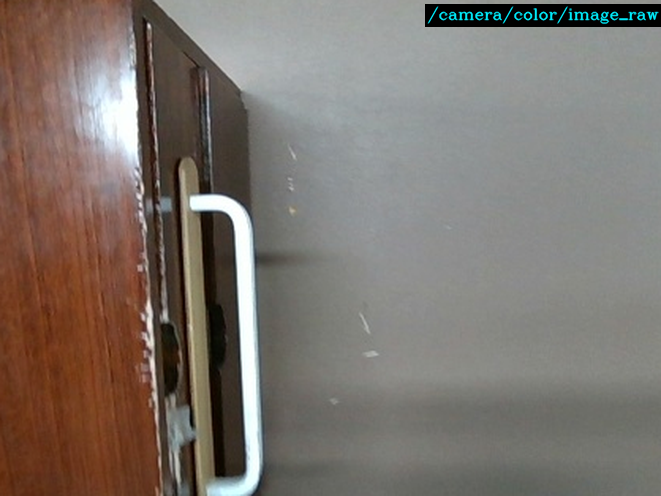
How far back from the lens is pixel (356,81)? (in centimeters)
46.9
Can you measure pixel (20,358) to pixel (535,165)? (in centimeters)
36.4
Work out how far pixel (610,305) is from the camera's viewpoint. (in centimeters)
45.9
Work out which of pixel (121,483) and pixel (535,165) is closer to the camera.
pixel (121,483)
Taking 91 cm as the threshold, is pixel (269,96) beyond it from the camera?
no
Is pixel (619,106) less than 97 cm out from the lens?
yes
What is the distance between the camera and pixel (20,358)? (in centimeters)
27.2
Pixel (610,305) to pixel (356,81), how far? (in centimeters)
24.8
